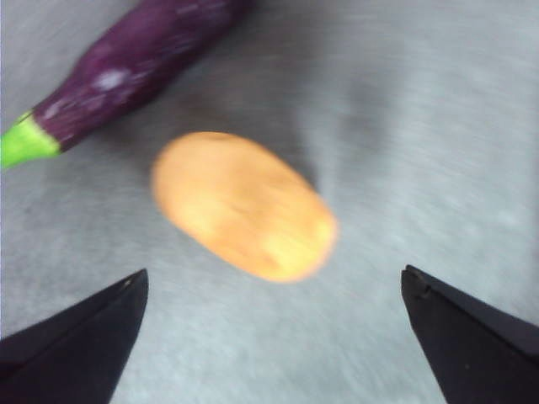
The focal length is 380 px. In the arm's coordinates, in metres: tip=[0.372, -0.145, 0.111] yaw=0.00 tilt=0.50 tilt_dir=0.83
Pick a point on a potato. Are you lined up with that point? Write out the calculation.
Potato: at (221, 187)
Going straight down, the gripper lands at: (243, 262)
Error right in the picture ≈ -0.010 m
Error up in the picture ≈ 0.034 m
Picture right, in the arm's axes = (cos(yaw), sin(yaw)) = (cos(0.00), sin(0.00)) = (1.000, 0.000)
Picture up, in the arm's axes = (-sin(yaw), cos(yaw)) = (0.000, 1.000)
Move = error right × picture right + error up × picture up = -0.010 × (1.000, 0.000) + 0.034 × (0.000, 1.000) = (-0.010, 0.034) m
Target = tip + move = (0.372, -0.145) + (-0.010, 0.034) = (0.362, -0.111) m
Length of the move = √((-0.010)² + 0.034²) = 0.035 m
Lined up (within 0.02 m)? 0.035 ≥ 0.02, so no
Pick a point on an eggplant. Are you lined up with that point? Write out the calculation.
Eggplant: at (157, 39)
Going straight down, the gripper lands at: (243, 262)
Error right in the picture ≈ -0.035 m
Error up in the picture ≈ 0.101 m
Picture right, in the arm's axes = (cos(yaw), sin(yaw)) = (cos(0.00), sin(0.00)) = (1.000, 0.000)
Picture up, in the arm's axes = (-sin(yaw), cos(yaw)) = (0.000, 1.000)
Move = error right × picture right + error up × picture up = -0.035 × (1.000, 0.000) + 0.101 × (0.000, 1.000) = (-0.035, 0.101) m
Target = tip + move = (0.372, -0.145) + (-0.035, 0.101) = (0.337, -0.044) m
Length of the move = √((-0.035)² + 0.101²) = 0.107 m
Lined up (within 0.02 m)? 0.107 ≥ 0.02, so no
